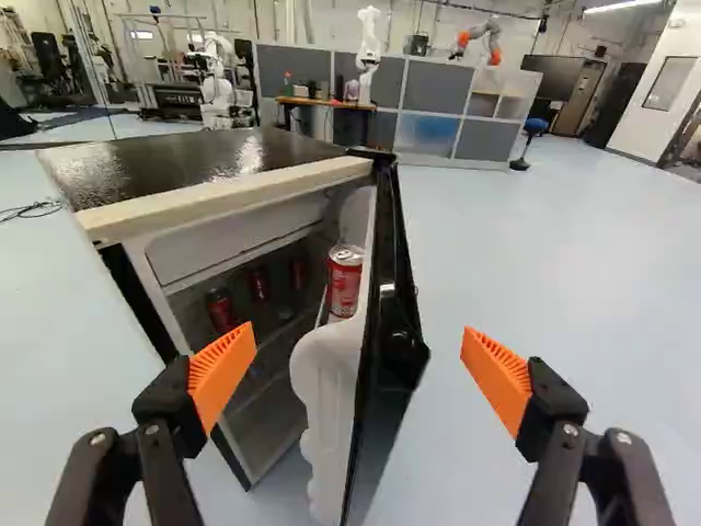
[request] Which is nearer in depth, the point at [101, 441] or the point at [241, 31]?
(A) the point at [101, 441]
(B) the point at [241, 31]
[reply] A
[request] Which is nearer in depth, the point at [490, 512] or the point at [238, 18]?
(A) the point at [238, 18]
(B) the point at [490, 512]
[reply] B
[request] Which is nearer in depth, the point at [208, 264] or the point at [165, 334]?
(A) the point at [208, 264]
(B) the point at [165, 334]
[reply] B
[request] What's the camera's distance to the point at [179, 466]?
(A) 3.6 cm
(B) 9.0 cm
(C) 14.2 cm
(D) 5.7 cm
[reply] B
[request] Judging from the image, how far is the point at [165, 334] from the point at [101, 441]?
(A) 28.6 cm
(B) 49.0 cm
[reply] A
